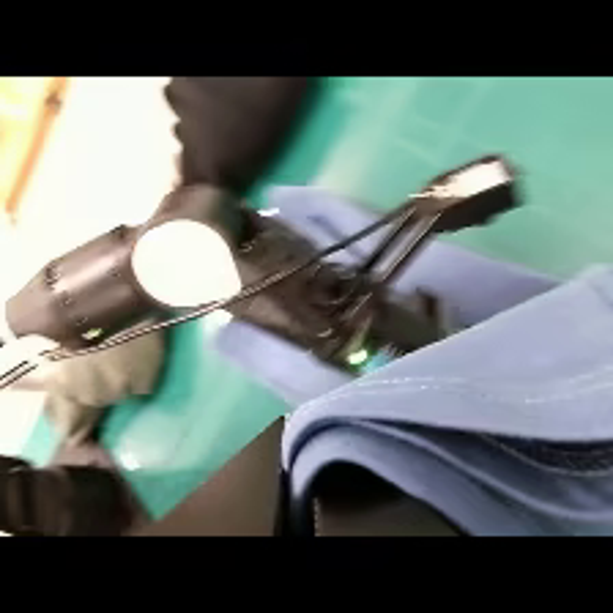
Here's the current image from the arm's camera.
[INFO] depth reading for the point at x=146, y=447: 75.2 cm
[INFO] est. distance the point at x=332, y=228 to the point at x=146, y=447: 34.9 cm
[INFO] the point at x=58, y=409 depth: 78.2 cm
